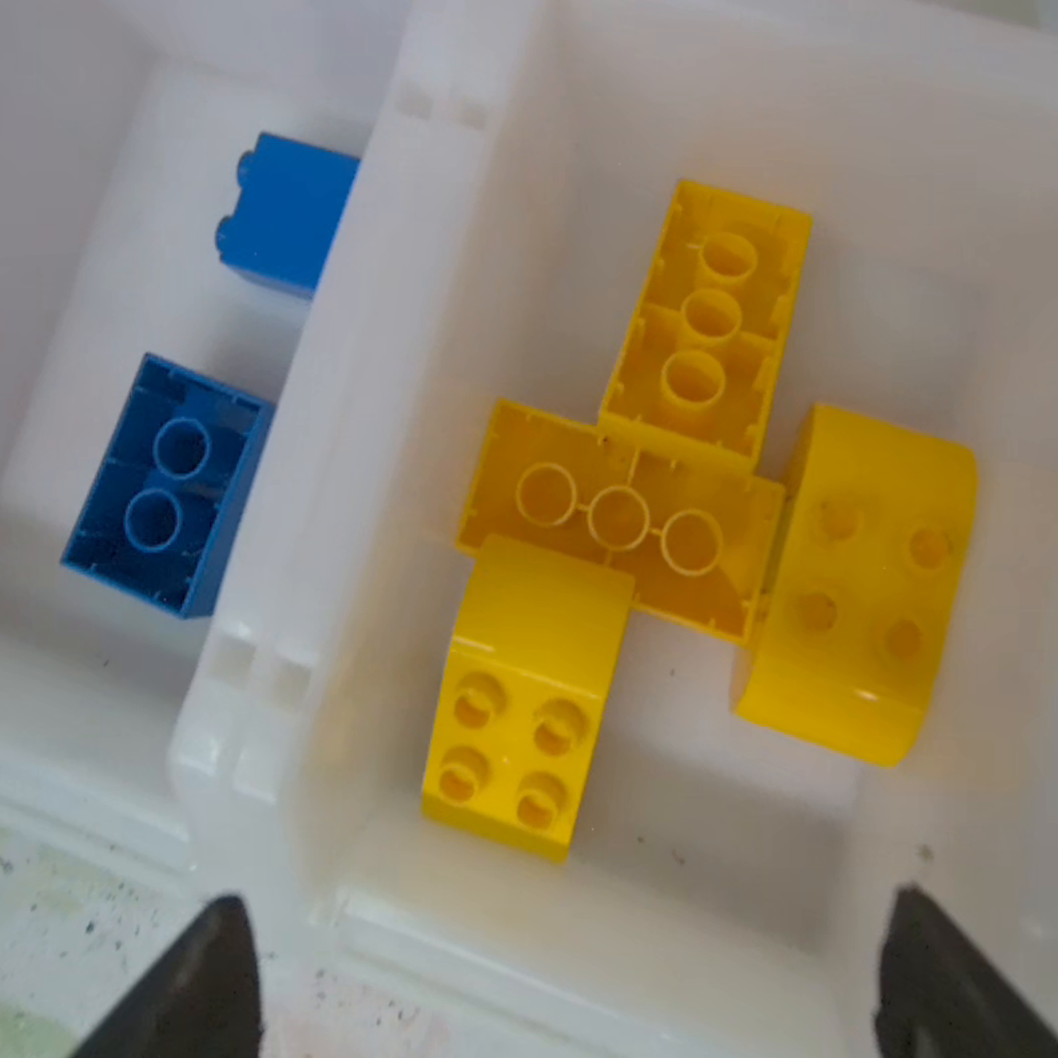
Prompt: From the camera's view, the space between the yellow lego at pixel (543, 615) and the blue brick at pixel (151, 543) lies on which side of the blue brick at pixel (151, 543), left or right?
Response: right

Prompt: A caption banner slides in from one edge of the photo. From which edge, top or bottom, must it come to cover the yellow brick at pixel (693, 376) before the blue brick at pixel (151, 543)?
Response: top

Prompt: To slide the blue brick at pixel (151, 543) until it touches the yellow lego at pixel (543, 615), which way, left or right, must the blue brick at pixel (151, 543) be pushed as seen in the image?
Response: right

